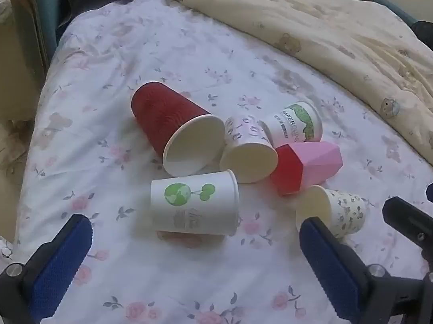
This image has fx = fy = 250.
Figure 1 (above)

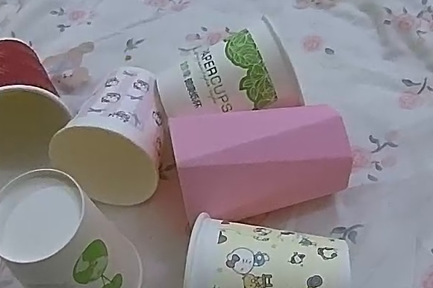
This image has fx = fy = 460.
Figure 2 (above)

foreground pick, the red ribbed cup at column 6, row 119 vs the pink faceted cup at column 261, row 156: the pink faceted cup
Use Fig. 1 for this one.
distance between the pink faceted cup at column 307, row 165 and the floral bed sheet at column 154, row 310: 23.0 centimetres
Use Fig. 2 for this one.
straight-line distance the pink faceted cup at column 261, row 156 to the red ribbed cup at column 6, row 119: 16.5 centimetres
